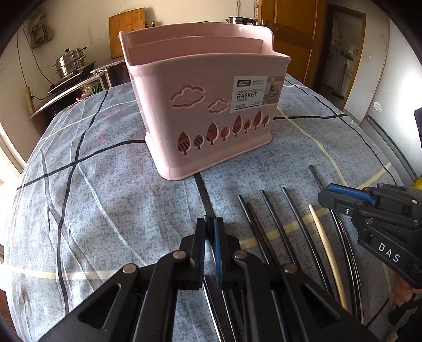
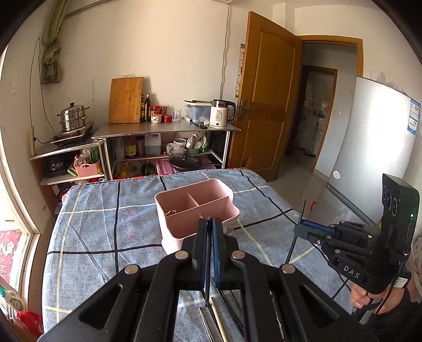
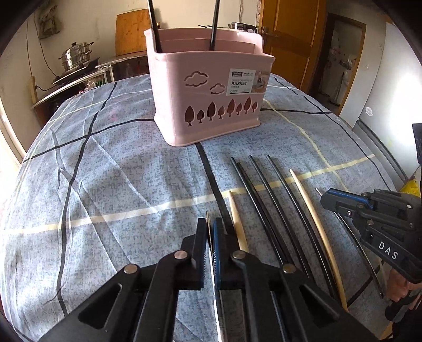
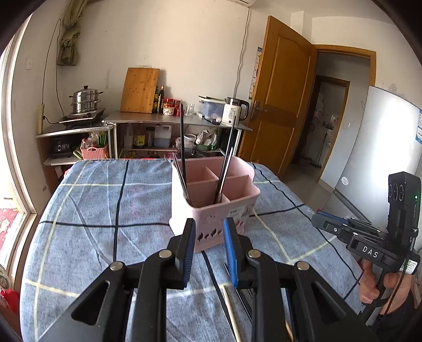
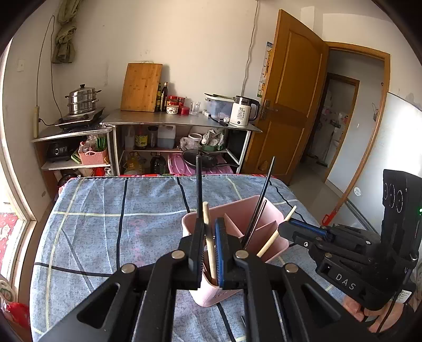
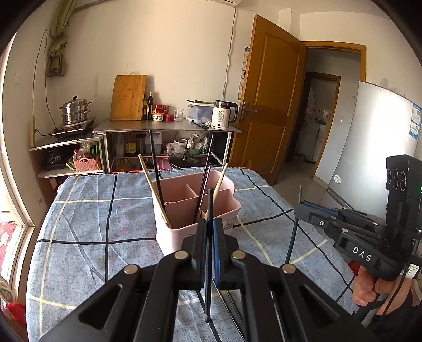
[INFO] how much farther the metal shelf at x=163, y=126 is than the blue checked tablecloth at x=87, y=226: 87 cm
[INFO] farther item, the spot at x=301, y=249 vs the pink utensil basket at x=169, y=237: The spot at x=301, y=249
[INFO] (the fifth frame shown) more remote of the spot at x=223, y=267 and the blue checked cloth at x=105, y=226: The blue checked cloth at x=105, y=226
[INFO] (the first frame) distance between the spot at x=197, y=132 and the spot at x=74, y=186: 16 cm
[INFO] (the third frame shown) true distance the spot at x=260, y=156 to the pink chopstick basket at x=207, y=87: 10 cm
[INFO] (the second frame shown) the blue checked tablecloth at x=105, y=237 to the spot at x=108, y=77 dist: 144 cm
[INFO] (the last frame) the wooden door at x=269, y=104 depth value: 140 cm
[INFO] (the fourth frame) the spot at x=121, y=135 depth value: 126 cm
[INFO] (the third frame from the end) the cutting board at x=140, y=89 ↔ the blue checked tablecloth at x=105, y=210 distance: 130 cm
